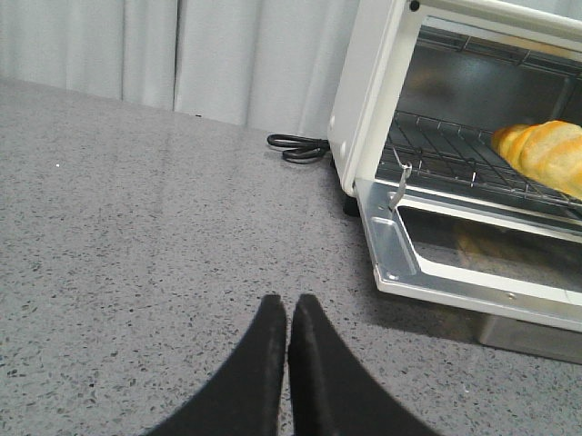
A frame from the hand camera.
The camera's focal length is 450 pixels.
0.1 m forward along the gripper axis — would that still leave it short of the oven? Yes
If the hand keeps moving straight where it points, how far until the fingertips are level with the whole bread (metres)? 0.266 m
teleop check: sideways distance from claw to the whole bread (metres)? 0.214 m right
